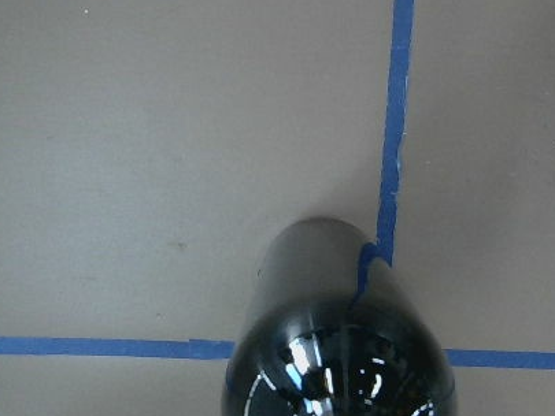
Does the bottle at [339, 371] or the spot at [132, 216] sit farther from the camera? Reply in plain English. The farther one is the spot at [132, 216].
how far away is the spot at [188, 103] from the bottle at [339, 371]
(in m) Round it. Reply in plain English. Estimated: 0.19 m.
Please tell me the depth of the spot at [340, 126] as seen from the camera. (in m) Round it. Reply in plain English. About 0.32 m.
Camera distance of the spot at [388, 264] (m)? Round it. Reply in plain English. Roughly 0.33 m from the viewpoint.
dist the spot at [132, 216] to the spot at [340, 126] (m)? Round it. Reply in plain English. ~0.12 m
